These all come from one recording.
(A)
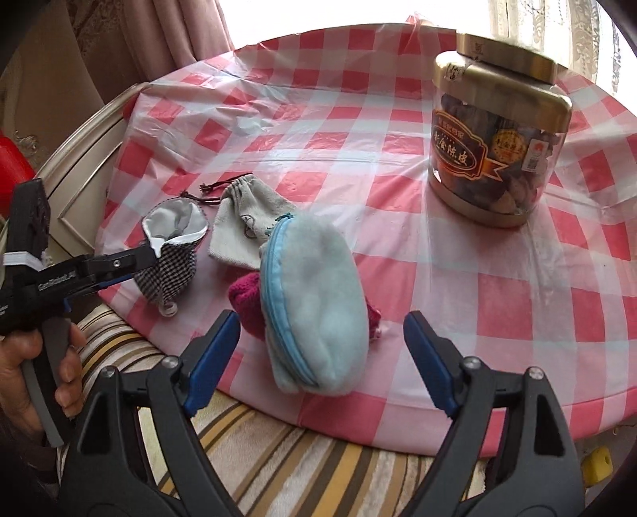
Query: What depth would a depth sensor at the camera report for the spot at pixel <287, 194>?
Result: 27.7 cm
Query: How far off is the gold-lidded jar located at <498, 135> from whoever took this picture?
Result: 13.1 cm
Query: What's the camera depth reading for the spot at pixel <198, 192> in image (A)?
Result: 32.5 cm
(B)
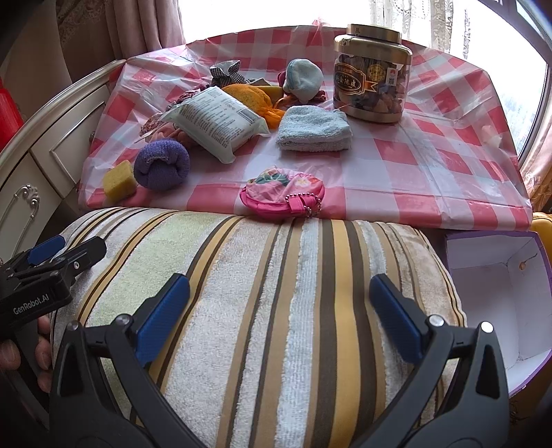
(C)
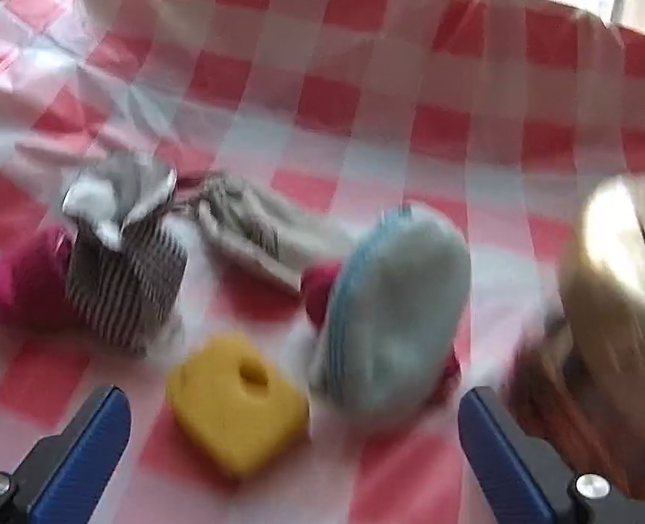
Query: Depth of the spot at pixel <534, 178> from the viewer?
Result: 40.6 cm
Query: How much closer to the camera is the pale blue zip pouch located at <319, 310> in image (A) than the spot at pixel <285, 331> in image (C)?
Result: 16.9 cm
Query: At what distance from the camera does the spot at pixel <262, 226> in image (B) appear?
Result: 16.1 cm
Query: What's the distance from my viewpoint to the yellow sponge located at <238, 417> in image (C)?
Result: 20.9 cm
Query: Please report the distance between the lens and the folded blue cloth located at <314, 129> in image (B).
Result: 24.9 cm
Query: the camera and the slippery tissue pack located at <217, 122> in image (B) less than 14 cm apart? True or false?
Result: false
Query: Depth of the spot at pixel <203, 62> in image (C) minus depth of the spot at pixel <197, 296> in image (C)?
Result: 12.8 cm
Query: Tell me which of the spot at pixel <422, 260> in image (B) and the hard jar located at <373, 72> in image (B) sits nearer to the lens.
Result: the spot at pixel <422, 260> in image (B)
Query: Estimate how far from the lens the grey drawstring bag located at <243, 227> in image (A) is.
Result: 24.4 cm
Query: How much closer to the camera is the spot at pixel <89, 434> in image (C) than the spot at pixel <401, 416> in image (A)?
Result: 4.0 cm
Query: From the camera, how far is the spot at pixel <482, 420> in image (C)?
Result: 9.9 cm
